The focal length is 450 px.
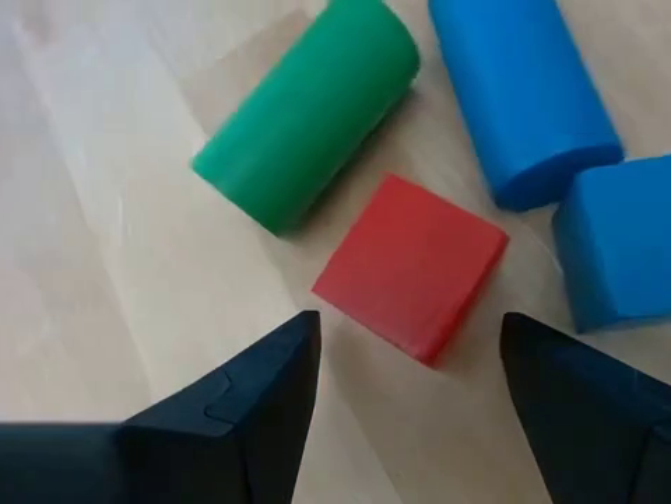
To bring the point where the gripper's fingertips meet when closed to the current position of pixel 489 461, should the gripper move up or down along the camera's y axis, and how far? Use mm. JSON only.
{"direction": "down", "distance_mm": 28}

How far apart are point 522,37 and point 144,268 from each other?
0.117 meters

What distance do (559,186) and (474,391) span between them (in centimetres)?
5.2

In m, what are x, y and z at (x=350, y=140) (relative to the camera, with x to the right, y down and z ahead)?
(0.004, -0.029, 0.117)

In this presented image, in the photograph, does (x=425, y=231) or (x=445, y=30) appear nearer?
(x=425, y=231)

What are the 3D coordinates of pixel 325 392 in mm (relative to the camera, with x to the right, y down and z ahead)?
(-2, 35, 114)

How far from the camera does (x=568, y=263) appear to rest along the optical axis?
0.100 m

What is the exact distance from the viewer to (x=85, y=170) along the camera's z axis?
0.154 metres

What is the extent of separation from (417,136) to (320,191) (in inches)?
1.25

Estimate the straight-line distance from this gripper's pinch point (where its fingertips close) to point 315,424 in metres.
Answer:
0.034

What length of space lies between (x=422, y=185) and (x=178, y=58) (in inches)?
3.79

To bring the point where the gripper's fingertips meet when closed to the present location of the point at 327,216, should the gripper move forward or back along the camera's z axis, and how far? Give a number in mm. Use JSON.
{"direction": "forward", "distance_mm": 19}

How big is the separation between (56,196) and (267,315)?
85 millimetres

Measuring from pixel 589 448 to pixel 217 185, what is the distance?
0.092 m

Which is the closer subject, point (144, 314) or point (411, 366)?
point (411, 366)

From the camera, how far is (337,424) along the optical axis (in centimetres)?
11.1

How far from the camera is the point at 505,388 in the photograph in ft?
0.338

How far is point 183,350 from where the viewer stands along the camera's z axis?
128mm

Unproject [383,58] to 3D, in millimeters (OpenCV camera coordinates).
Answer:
(12, -48, 112)

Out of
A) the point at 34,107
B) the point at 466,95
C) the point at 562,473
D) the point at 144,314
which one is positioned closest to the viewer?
the point at 562,473

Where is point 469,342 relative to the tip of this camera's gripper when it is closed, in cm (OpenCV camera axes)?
(1.3, 0.2, 0.0)

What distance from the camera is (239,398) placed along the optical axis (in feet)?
0.217

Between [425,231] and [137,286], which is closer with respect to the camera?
[425,231]

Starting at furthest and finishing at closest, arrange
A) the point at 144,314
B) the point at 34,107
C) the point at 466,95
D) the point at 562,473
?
the point at 34,107
the point at 144,314
the point at 466,95
the point at 562,473

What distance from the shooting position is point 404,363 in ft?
0.364

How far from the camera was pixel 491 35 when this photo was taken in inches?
3.91

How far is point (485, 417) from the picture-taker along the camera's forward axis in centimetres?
10.3
